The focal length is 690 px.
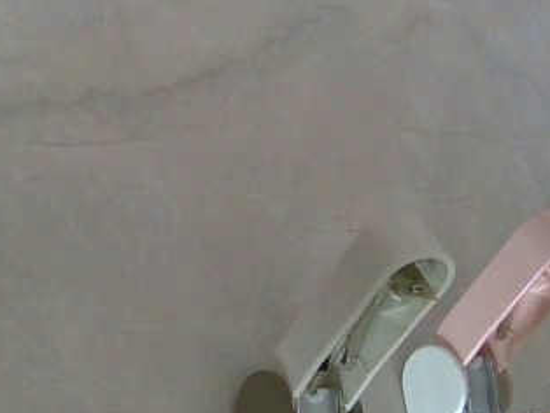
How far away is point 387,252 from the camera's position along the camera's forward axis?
0.170 m

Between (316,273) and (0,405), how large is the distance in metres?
0.114

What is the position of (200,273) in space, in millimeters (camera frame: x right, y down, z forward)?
(-23, 21, 211)

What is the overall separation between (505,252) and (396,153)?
8.2 cm

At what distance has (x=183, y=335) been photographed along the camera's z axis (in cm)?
20.0

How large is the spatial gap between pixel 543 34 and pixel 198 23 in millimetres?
241

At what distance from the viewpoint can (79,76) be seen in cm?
21.0

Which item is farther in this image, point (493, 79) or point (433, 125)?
point (493, 79)

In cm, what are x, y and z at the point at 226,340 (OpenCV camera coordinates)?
(-1.5, 4.0, 20.8)

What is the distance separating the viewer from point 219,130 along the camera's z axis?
9.31 inches

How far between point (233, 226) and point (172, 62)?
6.1cm

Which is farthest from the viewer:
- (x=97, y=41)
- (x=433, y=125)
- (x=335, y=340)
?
(x=433, y=125)

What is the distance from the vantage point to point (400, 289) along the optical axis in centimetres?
17.0

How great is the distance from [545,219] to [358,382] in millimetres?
76

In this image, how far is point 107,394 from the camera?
0.180 meters

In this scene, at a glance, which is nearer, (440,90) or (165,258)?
(165,258)

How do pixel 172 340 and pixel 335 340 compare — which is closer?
pixel 335 340

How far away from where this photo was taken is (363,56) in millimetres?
299

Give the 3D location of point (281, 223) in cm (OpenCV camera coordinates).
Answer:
(0.2, 0.6, 23.8)

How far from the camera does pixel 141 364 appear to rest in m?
0.189

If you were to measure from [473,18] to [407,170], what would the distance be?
0.407ft

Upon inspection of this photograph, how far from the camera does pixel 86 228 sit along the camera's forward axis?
0.193 meters

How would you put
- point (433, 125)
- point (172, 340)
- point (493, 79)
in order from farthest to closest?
1. point (493, 79)
2. point (433, 125)
3. point (172, 340)
